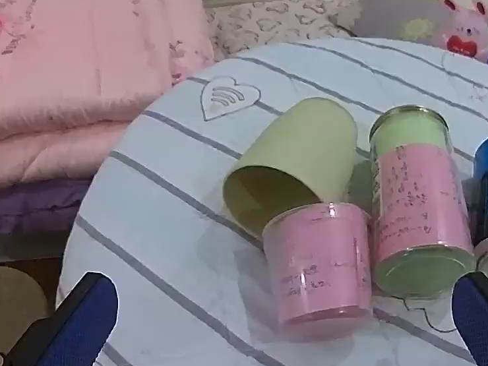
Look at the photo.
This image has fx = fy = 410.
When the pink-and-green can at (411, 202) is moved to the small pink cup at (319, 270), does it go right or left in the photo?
Left.
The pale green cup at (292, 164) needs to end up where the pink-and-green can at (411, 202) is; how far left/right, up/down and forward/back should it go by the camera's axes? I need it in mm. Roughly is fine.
Right by 75 mm / down by 24 mm / back by 5 mm.
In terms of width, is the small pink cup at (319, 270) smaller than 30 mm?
No.
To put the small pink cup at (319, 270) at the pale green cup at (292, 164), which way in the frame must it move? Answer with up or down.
Up.
